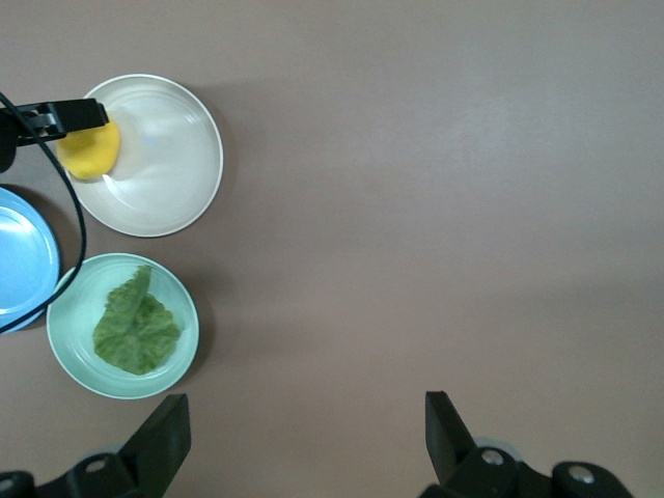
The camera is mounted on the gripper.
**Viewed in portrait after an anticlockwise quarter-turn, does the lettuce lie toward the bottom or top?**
Bottom.

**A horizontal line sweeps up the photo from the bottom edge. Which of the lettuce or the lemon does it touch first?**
The lettuce.

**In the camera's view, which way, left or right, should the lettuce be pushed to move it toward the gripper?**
Right.

